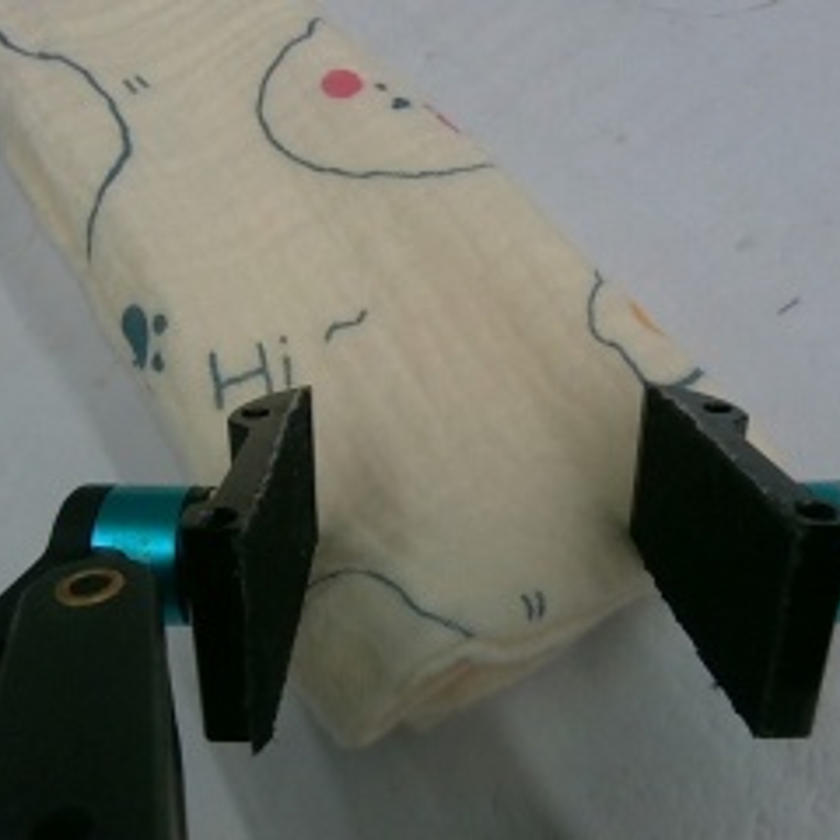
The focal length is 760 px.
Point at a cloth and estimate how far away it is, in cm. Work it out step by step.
Location: (309, 246)
Edges: (144, 377), (495, 172)
Span in the image = √((495 − 144)² + (377 − 172)²) = 406 px
Actual span ≈ 6.8 cm
Depth = focal length × actual span ÷ span in the image = 760 × 6.8 ÷ 406 = 12.7 cm
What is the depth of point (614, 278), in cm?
13.6
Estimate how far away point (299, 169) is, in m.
0.142
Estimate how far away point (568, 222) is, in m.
0.143
